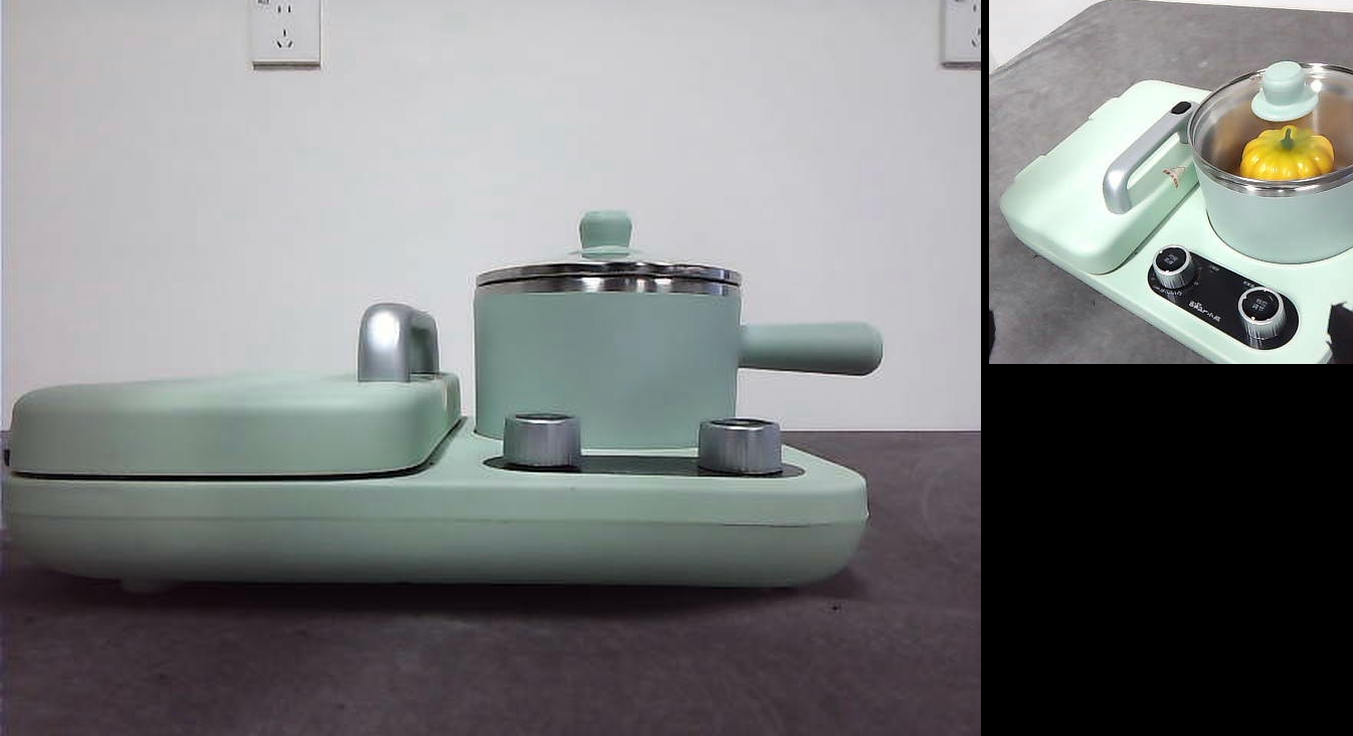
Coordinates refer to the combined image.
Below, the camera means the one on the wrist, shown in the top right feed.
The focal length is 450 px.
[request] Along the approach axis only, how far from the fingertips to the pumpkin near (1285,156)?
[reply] 27.6 cm.
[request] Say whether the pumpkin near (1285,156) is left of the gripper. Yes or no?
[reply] No.
